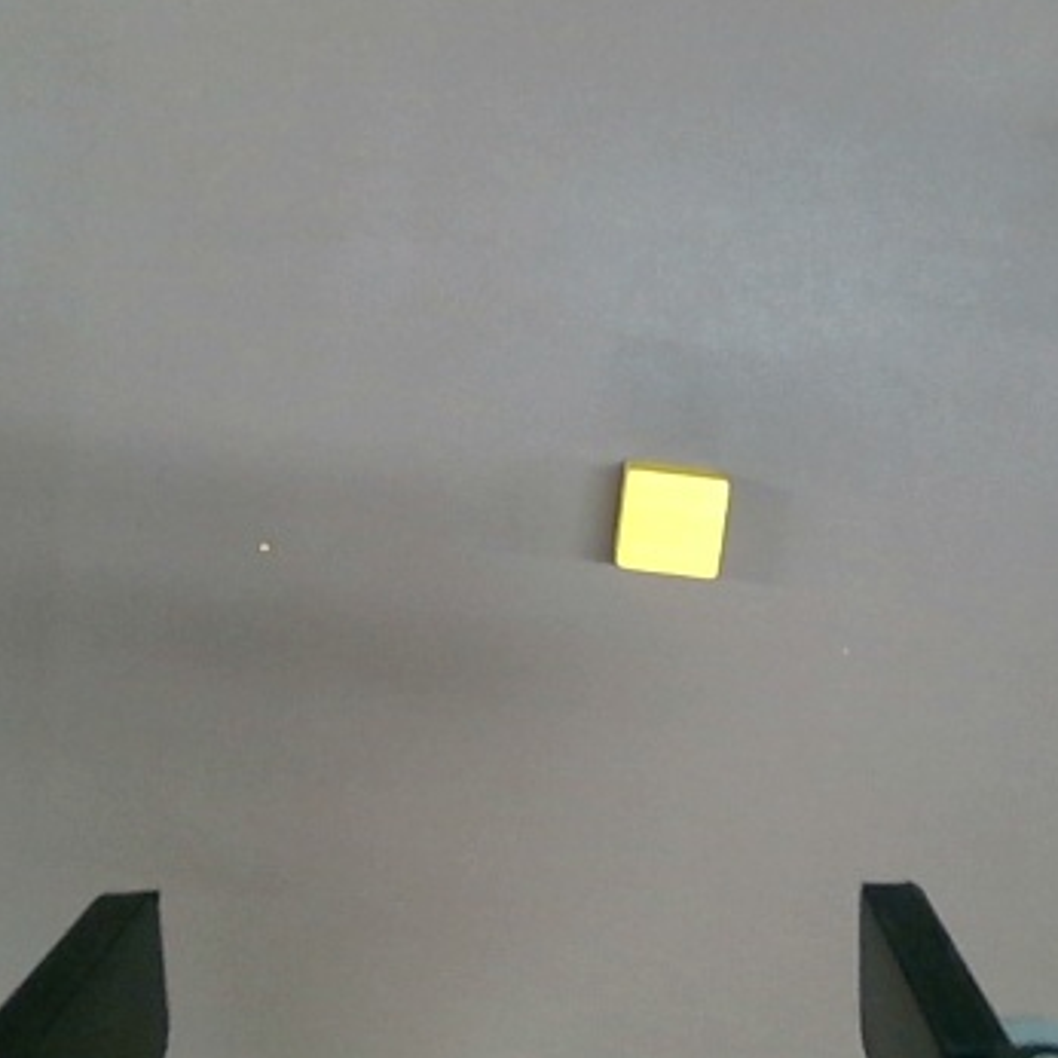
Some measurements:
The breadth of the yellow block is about 5 centimeters.
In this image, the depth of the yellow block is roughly 57 centimeters.
